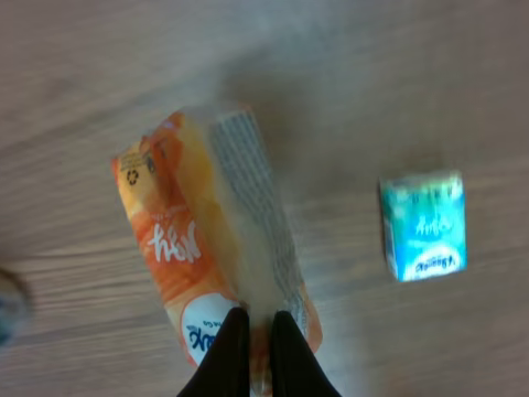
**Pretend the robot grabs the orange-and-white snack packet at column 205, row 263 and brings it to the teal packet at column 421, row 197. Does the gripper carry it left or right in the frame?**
Right.

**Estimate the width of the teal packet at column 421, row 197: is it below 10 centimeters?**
Yes.

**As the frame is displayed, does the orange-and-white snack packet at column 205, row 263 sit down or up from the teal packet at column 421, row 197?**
Down.

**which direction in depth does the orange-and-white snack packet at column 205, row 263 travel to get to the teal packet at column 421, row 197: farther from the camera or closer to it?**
Farther.

